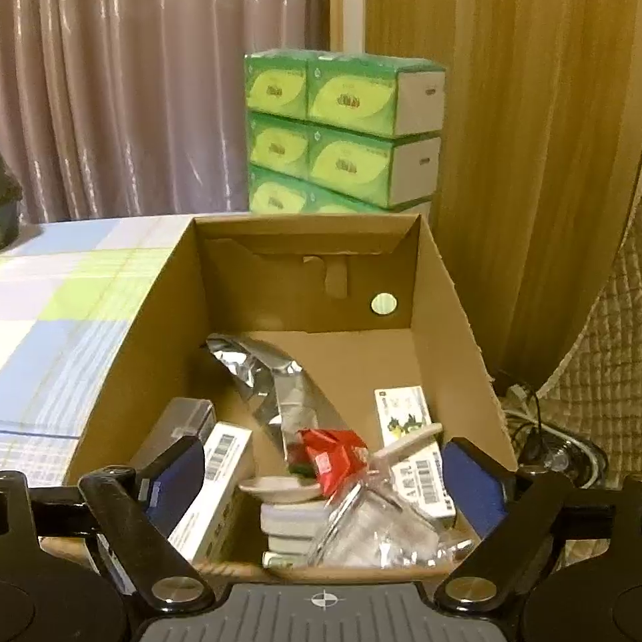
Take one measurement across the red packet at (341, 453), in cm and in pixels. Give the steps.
True size ≈ 3.7 cm
Edges: (313, 466), (365, 443)
Size in pixels = √((365 − 313)² + (466 − 443)²) = 57 px
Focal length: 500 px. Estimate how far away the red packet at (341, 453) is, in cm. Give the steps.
Depth = focal length × true size ÷ size in pixels = 500 × 3.7 ÷ 57 = 32.5 cm
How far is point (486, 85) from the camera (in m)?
0.654
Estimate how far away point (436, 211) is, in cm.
77.1
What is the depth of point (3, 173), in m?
0.649
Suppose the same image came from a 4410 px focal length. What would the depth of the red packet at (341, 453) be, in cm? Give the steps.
Depth = focal length × true size ÷ size in pixels = 4410 × 3.7 ÷ 57 = 286.3 cm
